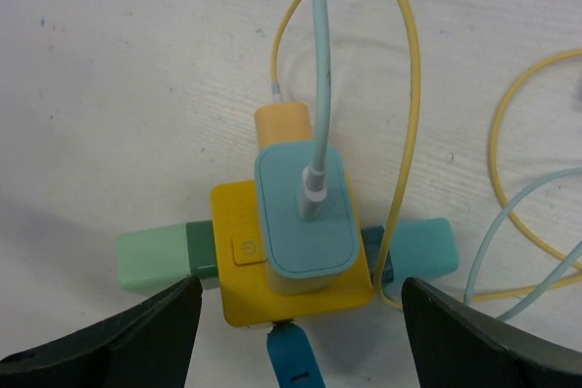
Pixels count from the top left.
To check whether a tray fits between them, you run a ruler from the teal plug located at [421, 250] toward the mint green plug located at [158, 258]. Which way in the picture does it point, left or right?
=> left
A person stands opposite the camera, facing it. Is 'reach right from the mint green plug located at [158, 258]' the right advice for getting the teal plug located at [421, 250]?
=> no
